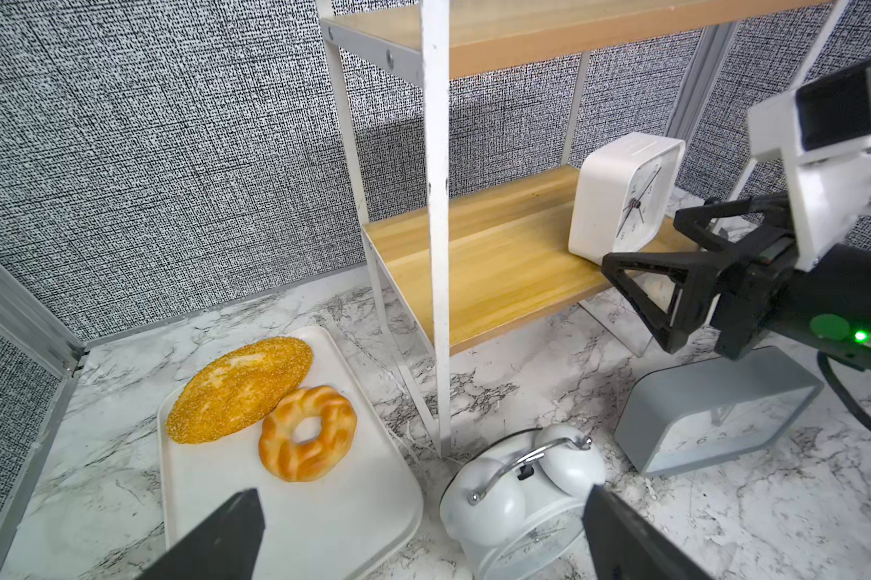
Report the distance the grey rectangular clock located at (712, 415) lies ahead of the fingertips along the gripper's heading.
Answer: About 0.149 metres
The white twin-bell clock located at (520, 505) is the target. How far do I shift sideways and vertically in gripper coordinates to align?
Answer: Right 0.064 metres and down 0.108 metres
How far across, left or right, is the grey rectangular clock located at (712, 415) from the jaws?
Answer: Right 0.237 metres
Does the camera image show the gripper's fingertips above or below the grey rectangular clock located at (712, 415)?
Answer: Below
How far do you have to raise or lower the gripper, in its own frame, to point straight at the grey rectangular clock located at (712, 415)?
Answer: Down 0.106 metres
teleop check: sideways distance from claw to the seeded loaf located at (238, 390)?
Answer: Left 0.195 metres
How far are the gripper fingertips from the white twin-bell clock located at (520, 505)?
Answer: About 0.148 metres
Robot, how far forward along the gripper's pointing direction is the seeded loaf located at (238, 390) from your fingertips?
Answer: About 0.236 metres
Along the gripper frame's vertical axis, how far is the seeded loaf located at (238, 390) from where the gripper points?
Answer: Down 0.153 metres
